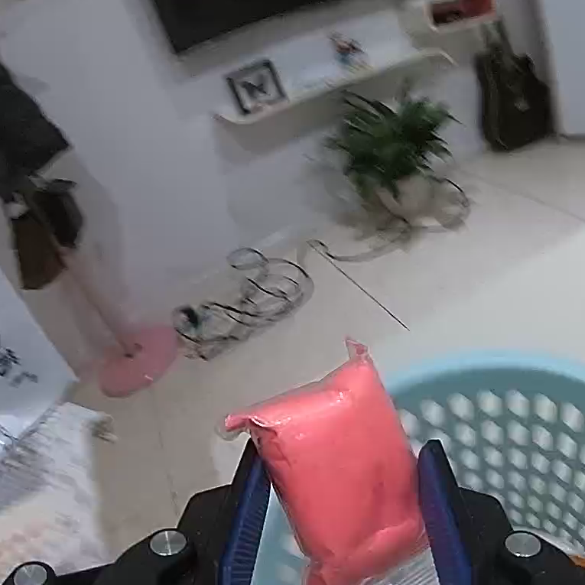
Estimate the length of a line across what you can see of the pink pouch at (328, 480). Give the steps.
Physical size ≈ 3.5 cm
Endpoints: (282, 500), (410, 447)
Apparent size = √((410 - 282)² + (500 - 447)²) = 139 px
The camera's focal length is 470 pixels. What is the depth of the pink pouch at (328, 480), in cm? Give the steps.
Distance = focal length · physical size / apparent size = 470 · 3.5 / 139 = 11.8 cm
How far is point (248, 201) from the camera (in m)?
1.83
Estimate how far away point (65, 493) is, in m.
0.24
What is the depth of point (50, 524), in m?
0.22
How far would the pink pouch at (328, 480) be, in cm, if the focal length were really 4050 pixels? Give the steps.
Distance = focal length · physical size / apparent size = 4050 · 3.5 / 139 = 102.0 cm
